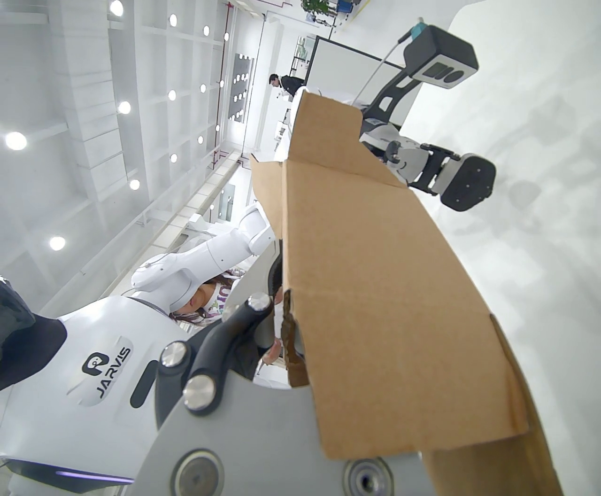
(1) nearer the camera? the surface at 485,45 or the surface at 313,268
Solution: The surface at 313,268
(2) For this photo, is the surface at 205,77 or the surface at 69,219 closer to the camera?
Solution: The surface at 69,219
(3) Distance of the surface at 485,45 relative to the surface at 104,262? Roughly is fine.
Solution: 5.7m
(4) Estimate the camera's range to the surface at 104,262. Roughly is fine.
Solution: 4.2m
